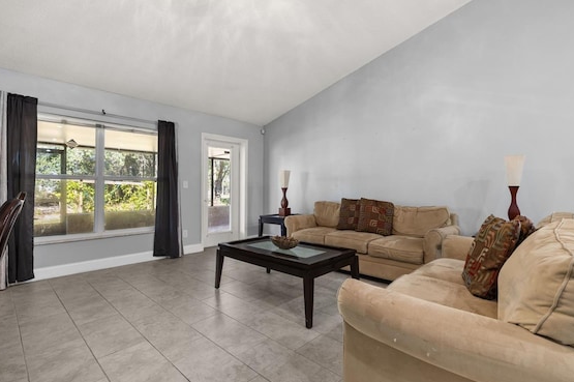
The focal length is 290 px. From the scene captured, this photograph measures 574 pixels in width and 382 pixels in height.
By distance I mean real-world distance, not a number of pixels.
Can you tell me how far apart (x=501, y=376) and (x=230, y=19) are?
11.5ft

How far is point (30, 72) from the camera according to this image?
329 cm

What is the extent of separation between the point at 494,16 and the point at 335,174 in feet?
9.03

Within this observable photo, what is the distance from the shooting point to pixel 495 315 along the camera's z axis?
4.57ft

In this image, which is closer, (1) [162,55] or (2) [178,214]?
(1) [162,55]

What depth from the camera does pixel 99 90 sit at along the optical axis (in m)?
3.81

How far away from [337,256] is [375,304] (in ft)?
4.89

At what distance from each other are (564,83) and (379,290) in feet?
10.8

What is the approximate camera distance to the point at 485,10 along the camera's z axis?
3295 millimetres

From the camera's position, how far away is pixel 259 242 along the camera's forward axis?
3.25m

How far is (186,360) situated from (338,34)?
3.71 metres

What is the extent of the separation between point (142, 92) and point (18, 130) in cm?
146

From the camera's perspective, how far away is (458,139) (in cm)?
351

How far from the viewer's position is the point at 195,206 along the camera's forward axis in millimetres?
4811

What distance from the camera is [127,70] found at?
354 centimetres

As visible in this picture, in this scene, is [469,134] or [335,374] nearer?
[335,374]

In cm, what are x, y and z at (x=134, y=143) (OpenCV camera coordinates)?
(-226, -71, 427)

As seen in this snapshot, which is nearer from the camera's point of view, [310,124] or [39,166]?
[39,166]

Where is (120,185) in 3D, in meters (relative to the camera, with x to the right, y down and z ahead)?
(-2.39, -0.08, 4.13)

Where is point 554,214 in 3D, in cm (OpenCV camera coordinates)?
(195, 17, 207)

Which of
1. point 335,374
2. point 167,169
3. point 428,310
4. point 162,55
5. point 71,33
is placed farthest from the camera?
point 167,169

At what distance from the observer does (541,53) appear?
2971mm

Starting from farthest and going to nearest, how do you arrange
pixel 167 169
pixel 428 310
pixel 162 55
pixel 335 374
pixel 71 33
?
pixel 167 169 > pixel 162 55 > pixel 71 33 > pixel 335 374 > pixel 428 310
